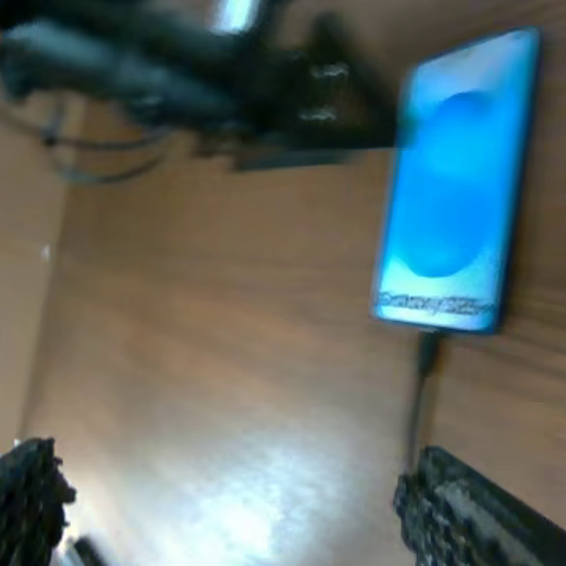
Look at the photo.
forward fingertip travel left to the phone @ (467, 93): 22.5 cm.
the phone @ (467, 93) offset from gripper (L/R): 12.5 cm to the right.
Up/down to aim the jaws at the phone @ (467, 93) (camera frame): Up.
